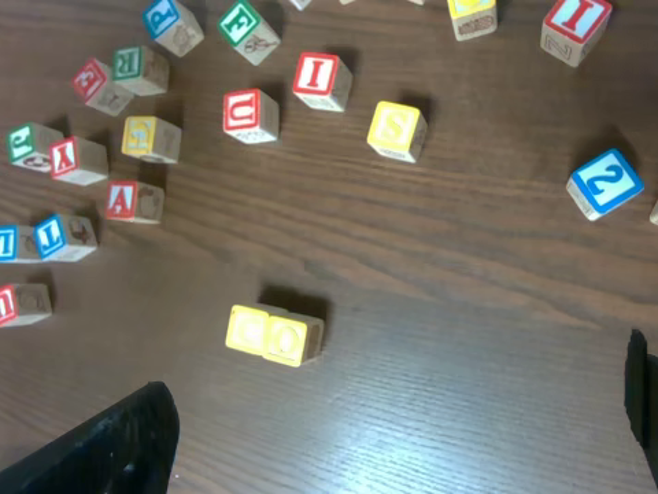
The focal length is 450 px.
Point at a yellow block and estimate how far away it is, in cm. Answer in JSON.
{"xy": [396, 117], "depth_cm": 29.4}
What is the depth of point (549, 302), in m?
0.29
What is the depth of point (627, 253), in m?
0.28
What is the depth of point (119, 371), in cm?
37.4
